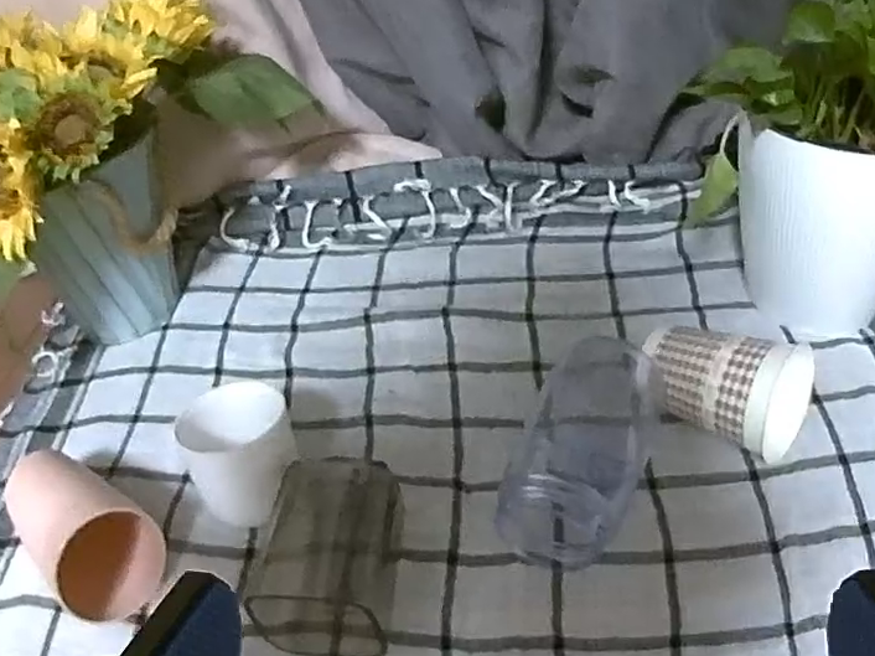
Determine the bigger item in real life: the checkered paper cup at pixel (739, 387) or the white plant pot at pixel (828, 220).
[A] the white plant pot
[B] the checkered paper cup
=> [A] the white plant pot
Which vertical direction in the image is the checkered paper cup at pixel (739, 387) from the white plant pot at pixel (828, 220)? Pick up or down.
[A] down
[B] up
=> [A] down
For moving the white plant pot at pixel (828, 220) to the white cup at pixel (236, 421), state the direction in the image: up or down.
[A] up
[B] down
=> [B] down
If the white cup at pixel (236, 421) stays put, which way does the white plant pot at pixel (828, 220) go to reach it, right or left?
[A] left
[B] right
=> [A] left
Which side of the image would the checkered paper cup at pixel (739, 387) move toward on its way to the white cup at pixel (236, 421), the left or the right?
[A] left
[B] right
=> [A] left
